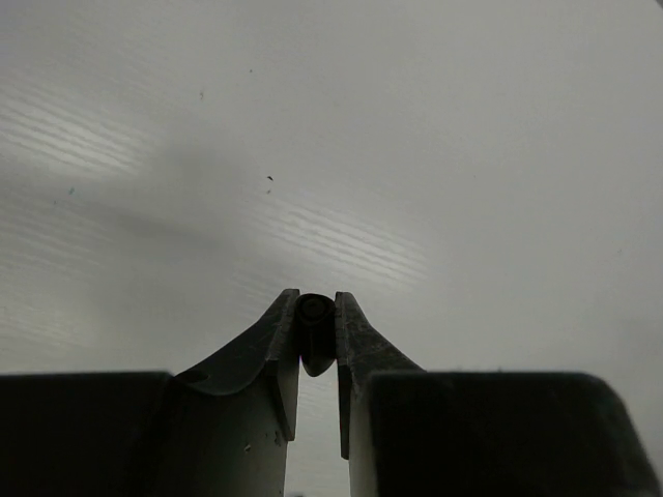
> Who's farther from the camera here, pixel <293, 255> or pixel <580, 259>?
pixel <580, 259>
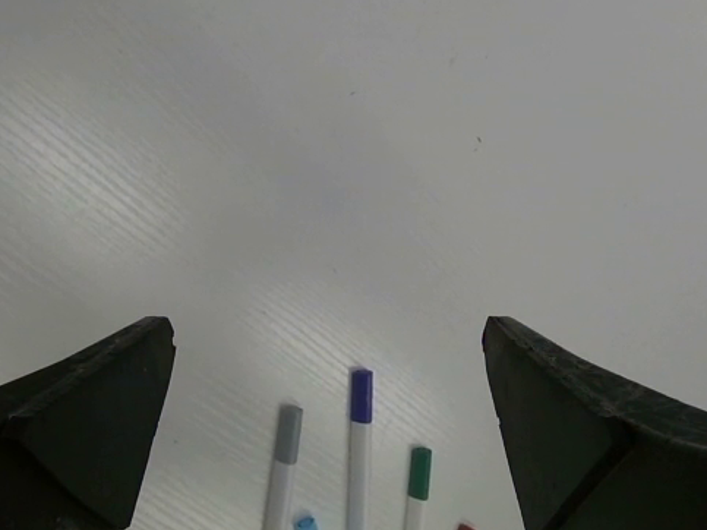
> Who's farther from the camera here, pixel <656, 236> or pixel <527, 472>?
pixel <656, 236>
